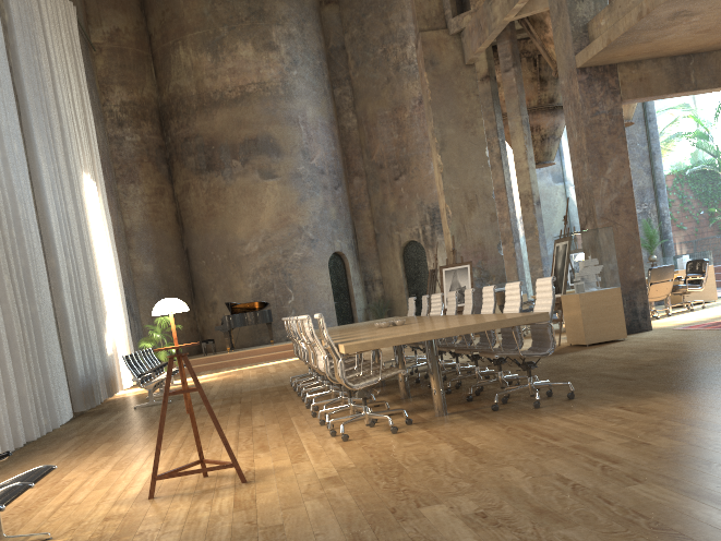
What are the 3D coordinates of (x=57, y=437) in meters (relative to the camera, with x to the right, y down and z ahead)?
(-3.74, 2.07, 11.76)

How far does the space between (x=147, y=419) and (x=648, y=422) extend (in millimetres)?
7863

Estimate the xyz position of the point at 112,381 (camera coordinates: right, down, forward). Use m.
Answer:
(-4.67, 2.10, 18.09)

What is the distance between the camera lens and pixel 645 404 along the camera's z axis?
22.6ft

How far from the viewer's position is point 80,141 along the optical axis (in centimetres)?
1963

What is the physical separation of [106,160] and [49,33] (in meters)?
7.09

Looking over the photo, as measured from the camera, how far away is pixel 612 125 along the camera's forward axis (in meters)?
13.9

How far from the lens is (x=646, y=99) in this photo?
1418cm

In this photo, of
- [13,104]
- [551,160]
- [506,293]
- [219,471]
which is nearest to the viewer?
[219,471]

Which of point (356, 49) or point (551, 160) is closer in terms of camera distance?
point (551, 160)

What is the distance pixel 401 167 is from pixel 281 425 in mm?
19239

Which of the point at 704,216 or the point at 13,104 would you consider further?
the point at 704,216

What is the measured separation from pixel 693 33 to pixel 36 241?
9.24 m

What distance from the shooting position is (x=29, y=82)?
1529 cm

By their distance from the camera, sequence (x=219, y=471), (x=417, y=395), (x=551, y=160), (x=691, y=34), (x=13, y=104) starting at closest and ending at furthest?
(x=219, y=471)
(x=417, y=395)
(x=691, y=34)
(x=13, y=104)
(x=551, y=160)

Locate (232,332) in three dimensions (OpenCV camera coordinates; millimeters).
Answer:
(-3569, 1741, 26896)

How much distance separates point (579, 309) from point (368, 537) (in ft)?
29.8

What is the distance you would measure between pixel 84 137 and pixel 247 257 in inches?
286

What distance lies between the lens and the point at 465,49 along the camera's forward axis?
20710 mm

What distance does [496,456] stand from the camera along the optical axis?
18.8 feet

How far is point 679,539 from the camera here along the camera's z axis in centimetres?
344

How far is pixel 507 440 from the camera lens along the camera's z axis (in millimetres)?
6270
